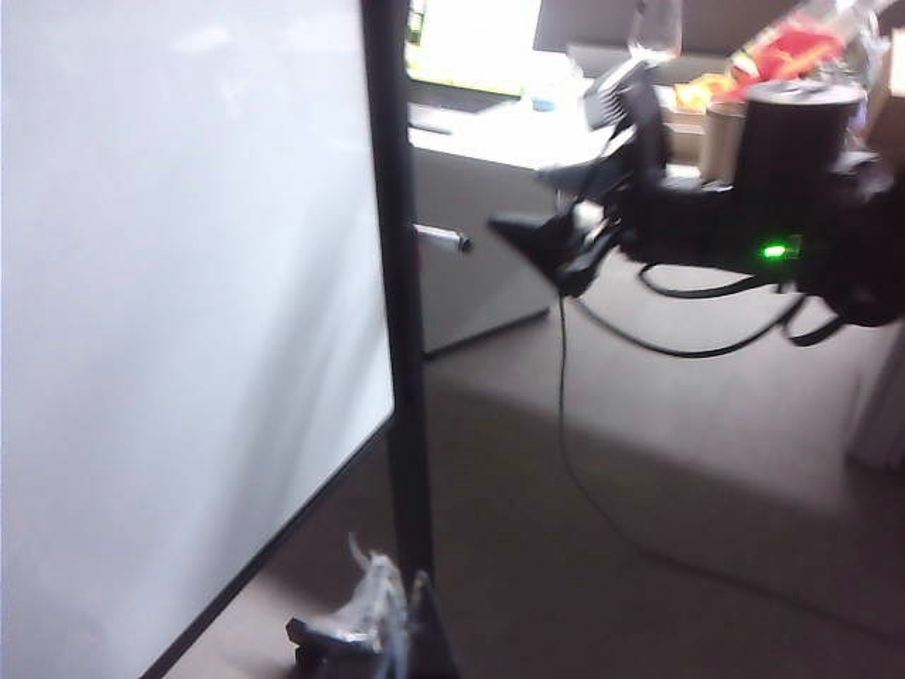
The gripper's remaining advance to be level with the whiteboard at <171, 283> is 0.262m.
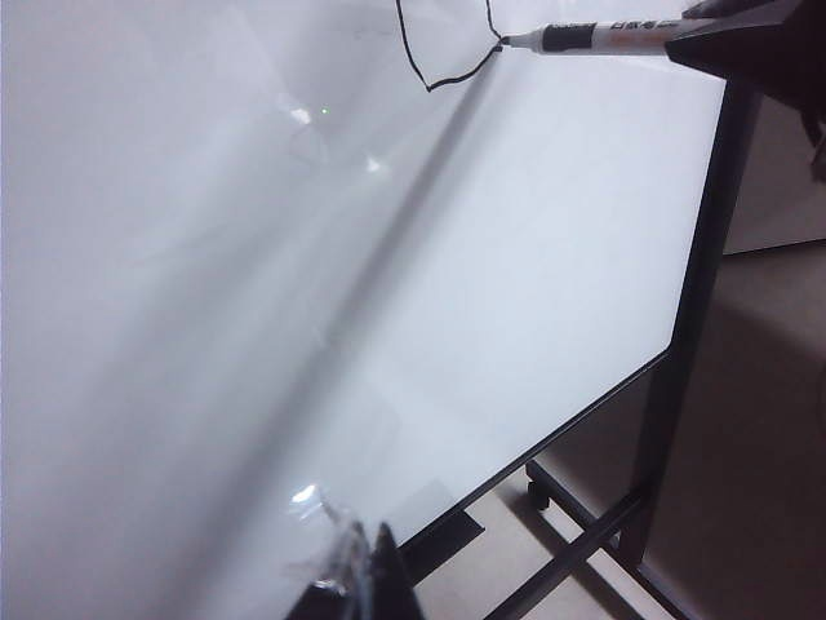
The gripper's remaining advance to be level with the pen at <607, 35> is 0.238m.
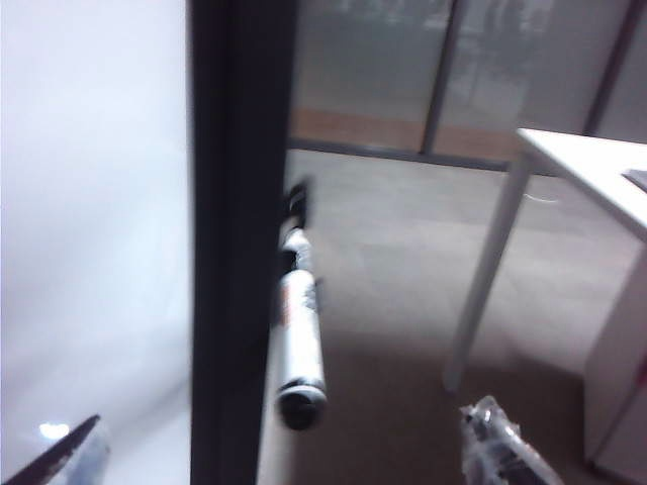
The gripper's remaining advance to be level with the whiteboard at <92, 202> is 0.097m.
